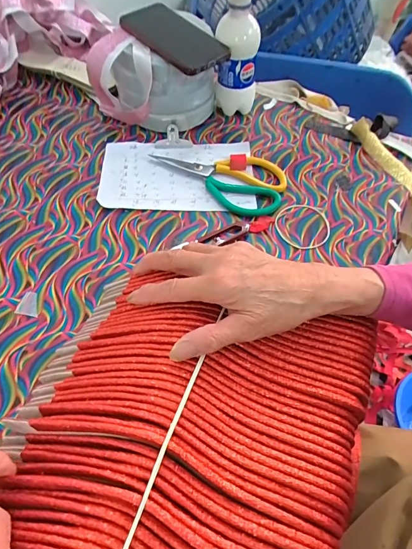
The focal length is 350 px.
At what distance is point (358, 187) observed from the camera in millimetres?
505

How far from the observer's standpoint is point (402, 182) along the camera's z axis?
0.516 metres

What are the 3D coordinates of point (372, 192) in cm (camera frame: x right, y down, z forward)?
(23.9, -11.6, 49.9)

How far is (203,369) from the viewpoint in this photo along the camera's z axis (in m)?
0.283

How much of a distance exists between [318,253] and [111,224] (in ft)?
0.864

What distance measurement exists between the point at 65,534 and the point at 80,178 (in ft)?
1.358

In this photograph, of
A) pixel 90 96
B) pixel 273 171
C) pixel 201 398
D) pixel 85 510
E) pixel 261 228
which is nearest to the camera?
pixel 85 510

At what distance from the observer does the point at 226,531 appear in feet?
0.763

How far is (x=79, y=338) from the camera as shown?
320 millimetres

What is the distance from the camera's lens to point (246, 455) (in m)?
0.257

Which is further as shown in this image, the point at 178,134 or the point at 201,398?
the point at 178,134

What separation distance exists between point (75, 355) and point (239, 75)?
456mm

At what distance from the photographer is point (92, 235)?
0.447m

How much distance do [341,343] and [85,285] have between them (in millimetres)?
281

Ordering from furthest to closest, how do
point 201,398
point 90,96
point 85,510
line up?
1. point 90,96
2. point 201,398
3. point 85,510

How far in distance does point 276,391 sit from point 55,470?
0.171 metres

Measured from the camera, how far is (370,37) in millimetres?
1125

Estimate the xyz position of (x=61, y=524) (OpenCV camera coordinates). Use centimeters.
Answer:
(-9.3, 16.1, 22.8)

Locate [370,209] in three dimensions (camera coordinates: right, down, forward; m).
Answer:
(0.227, -0.090, 0.479)

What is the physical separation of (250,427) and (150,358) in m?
0.095

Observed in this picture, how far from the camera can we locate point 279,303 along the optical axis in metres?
0.276

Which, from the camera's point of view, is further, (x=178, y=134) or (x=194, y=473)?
(x=178, y=134)

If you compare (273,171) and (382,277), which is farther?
(273,171)
